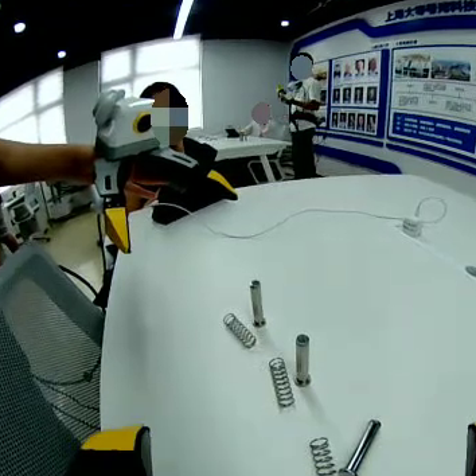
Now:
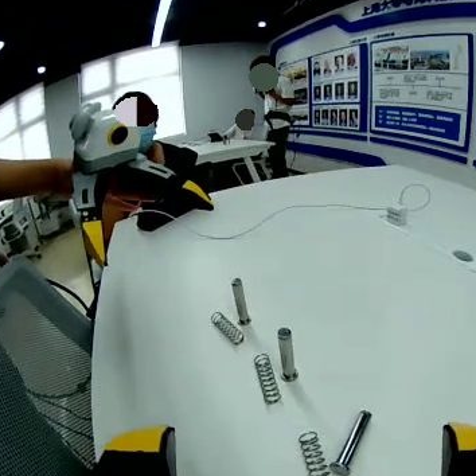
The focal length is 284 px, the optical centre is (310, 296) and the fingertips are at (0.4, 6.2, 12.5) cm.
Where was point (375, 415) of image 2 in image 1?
[383, 424]
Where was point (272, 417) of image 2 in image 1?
[284, 421]
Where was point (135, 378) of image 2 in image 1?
[146, 374]
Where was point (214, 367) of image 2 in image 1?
[225, 368]
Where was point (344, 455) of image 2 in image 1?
[353, 461]
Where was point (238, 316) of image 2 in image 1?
[253, 318]
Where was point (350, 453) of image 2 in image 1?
[358, 460]
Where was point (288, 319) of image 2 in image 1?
[302, 324]
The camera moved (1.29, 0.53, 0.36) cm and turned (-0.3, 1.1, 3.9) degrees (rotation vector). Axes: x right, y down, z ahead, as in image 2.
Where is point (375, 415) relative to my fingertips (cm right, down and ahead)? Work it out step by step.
Match in image 1: (383, 424)
Lens distortion: too large to triangulate
Estimated depth ≈ 22.8 cm
Right of the camera ≈ 5.7 cm
Down from the camera ≈ 10.4 cm
Offset = (right, down, depth) − fingertips = (5.7, 10.4, 22.8) − (0.4, 6.2, 12.5) = (5.3, 4.2, 10.3) cm
Between the fingers? no
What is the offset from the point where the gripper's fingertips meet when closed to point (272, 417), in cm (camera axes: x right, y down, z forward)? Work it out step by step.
Match in image 1: (284, 421)
Lens distortion: too large to triangulate
Estimated depth ≈ 23.0 cm
Right of the camera ≈ -3.3 cm
Down from the camera ≈ 10.6 cm
Offset = (right, down, depth) − fingertips = (-3.3, 10.6, 23.0) − (0.4, 6.2, 12.5) = (-3.7, 4.4, 10.5) cm
Between the fingers? no
